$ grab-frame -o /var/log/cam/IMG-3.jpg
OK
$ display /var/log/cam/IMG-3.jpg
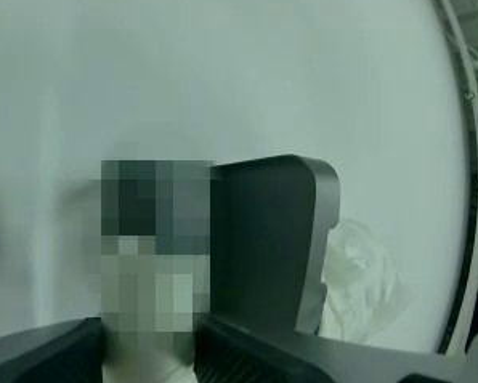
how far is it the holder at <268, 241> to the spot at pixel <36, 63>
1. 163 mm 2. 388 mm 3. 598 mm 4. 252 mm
1. 163 mm
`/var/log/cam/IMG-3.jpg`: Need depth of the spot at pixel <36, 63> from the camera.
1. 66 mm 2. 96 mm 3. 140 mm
2. 96 mm
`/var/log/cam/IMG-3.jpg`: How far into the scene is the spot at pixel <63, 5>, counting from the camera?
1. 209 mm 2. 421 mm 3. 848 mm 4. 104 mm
4. 104 mm
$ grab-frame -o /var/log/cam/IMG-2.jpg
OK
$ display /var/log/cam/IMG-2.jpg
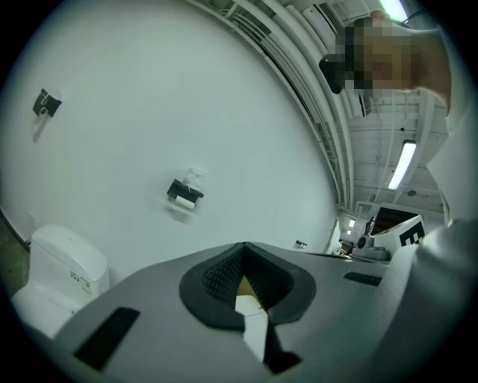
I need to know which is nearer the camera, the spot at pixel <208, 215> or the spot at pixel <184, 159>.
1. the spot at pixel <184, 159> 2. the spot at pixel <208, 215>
1. the spot at pixel <184, 159>
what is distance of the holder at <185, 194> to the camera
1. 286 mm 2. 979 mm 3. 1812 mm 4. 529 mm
4. 529 mm
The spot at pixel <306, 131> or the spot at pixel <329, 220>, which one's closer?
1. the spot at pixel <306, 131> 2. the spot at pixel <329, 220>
1. the spot at pixel <306, 131>
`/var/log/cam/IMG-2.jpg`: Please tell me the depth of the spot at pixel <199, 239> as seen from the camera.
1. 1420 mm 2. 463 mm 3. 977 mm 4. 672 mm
4. 672 mm
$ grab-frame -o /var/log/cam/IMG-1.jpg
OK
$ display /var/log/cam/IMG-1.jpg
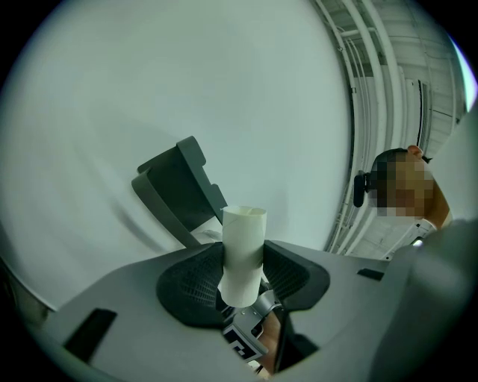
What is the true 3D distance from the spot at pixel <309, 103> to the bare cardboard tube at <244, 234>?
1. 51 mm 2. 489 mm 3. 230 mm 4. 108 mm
2. 489 mm
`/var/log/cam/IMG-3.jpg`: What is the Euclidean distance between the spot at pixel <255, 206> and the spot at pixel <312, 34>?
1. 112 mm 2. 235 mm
2. 235 mm
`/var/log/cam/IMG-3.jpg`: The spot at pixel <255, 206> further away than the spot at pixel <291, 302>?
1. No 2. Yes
2. Yes
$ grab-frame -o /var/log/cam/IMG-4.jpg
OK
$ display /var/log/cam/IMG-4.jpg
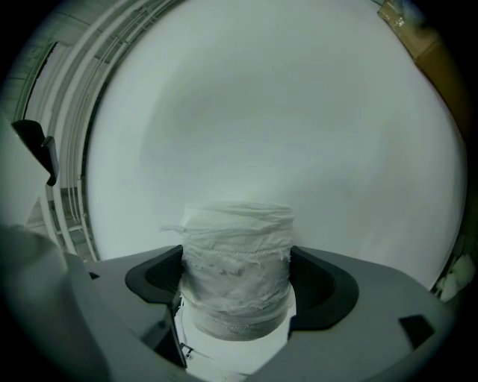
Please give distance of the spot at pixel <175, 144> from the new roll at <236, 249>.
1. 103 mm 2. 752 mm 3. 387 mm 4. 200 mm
4. 200 mm
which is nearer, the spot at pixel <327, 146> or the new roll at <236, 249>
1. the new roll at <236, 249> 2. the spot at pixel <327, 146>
1. the new roll at <236, 249>
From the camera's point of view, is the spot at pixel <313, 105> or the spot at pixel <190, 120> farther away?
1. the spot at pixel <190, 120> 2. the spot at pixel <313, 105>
1. the spot at pixel <190, 120>
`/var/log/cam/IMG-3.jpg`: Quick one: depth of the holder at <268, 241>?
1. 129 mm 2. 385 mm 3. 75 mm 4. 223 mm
1. 129 mm
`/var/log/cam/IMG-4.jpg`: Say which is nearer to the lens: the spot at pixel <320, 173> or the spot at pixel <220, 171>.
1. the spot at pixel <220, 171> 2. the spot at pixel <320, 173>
2. the spot at pixel <320, 173>
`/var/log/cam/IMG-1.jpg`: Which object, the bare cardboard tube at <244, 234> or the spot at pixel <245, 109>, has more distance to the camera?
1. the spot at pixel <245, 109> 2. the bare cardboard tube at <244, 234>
1. the spot at pixel <245, 109>
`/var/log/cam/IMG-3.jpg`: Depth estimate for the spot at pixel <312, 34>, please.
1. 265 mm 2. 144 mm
1. 265 mm
